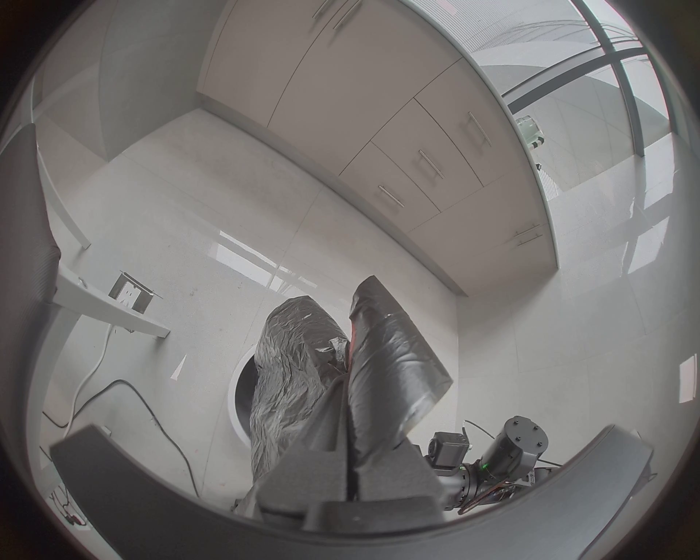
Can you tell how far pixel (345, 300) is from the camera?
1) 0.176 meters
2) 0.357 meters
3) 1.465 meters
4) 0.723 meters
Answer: 4
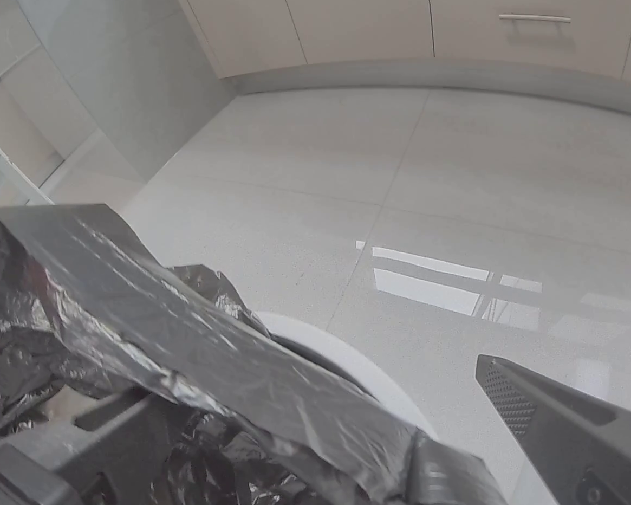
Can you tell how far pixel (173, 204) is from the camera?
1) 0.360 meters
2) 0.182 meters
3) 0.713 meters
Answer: 3
